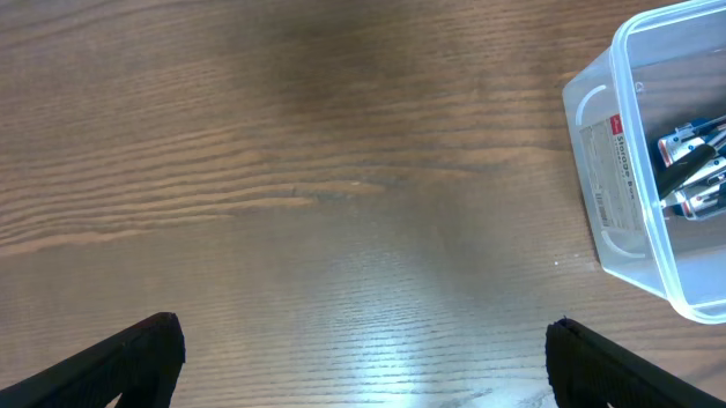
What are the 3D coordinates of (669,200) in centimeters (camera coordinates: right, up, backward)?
(24.4, 0.3, -29.4)

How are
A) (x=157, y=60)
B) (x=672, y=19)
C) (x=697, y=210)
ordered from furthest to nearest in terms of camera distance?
(x=157, y=60)
(x=697, y=210)
(x=672, y=19)

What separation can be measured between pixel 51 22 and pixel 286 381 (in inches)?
15.49

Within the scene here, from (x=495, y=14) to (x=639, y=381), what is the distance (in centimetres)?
32.8

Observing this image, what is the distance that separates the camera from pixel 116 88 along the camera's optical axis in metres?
0.342

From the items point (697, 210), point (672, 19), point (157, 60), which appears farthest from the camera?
point (157, 60)

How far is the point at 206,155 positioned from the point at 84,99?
0.420 ft

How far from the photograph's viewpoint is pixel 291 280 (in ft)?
1.076

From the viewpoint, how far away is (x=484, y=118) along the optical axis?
1.046 feet

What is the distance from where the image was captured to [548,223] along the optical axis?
314mm

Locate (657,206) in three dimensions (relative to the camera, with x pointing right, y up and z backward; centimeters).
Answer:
(17.0, -0.1, -21.4)

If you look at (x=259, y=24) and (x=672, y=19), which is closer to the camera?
(x=672, y=19)

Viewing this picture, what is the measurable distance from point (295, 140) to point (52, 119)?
0.754 ft

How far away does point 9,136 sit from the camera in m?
0.348

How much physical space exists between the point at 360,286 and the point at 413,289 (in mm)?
46

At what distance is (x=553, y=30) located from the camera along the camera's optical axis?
316 millimetres

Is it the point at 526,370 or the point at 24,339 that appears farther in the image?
the point at 24,339

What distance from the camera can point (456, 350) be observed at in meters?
0.318

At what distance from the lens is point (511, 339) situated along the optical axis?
12.38 inches

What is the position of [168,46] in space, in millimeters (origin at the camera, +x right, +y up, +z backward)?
(-177, 143, -339)

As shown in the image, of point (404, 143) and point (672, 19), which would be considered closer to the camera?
point (672, 19)

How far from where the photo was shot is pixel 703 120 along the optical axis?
11.68 inches

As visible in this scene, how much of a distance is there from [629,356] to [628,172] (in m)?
0.204
